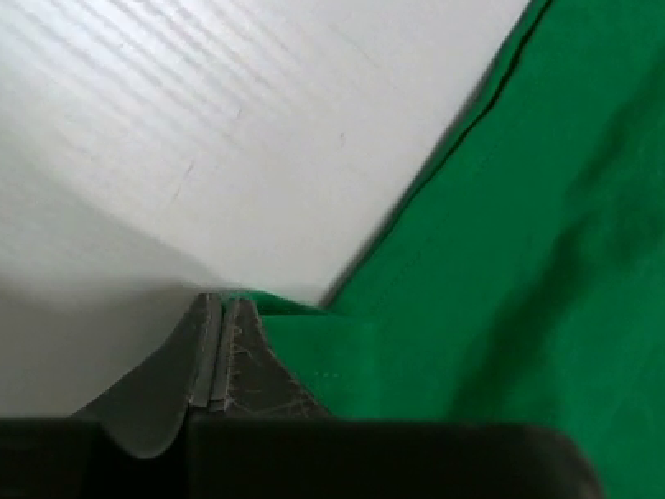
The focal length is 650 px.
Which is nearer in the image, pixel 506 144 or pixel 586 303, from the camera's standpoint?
pixel 506 144

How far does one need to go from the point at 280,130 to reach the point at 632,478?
259 millimetres

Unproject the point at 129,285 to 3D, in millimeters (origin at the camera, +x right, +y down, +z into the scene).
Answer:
(-48, 9, 147)

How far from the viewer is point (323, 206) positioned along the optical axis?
17.3 centimetres

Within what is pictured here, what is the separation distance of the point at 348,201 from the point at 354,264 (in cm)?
1.9

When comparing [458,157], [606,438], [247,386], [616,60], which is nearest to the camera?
[247,386]

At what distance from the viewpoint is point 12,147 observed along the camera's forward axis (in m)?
0.124

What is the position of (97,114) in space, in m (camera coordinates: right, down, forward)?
(-0.050, -0.029, 0.132)

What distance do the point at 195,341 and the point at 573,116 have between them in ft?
0.515

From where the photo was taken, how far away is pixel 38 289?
135mm

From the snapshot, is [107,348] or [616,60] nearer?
[107,348]

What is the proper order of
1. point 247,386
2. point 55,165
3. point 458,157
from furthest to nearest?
point 458,157
point 55,165
point 247,386

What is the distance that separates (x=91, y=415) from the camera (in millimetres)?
79

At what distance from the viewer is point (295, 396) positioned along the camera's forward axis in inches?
3.48

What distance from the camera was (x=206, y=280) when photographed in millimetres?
159

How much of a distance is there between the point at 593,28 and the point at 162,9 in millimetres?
141

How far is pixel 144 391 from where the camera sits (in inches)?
3.46

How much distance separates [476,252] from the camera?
0.209m

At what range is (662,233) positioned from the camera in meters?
0.242

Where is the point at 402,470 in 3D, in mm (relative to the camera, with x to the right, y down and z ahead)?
(3, 11, 34)

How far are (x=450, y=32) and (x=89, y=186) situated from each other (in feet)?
0.348

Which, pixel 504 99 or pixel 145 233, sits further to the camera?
pixel 504 99
